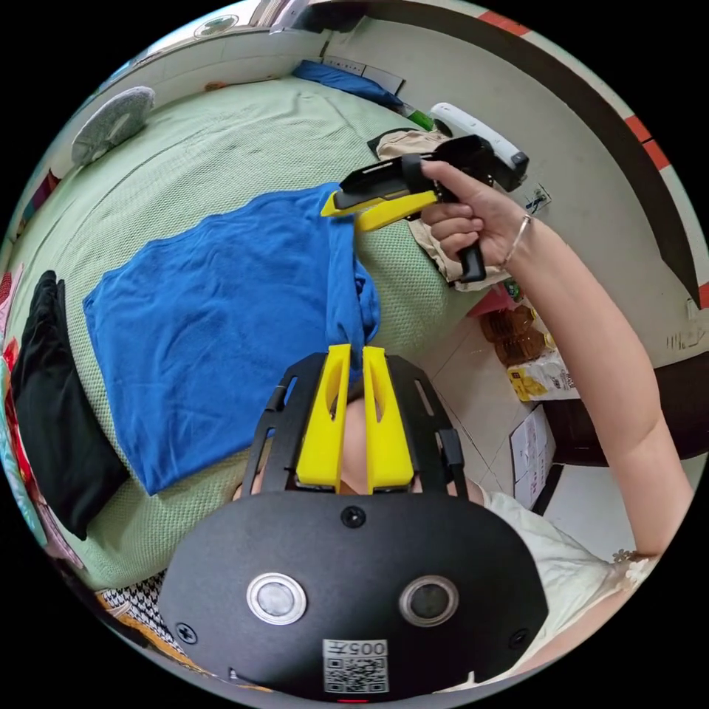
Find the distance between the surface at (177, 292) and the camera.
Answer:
The estimated depth of the surface at (177, 292) from the camera is 19.8 cm.
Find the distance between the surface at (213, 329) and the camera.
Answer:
The estimated depth of the surface at (213, 329) from the camera is 21.2 cm.
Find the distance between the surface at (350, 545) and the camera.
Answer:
The estimated depth of the surface at (350, 545) from the camera is 4.0 cm.
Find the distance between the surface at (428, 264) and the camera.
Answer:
The estimated depth of the surface at (428, 264) from the camera is 32.9 cm.
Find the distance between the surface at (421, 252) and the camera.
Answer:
The estimated depth of the surface at (421, 252) from the camera is 32.7 cm.
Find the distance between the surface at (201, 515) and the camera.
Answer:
The estimated depth of the surface at (201, 515) from the camera is 18.5 cm.
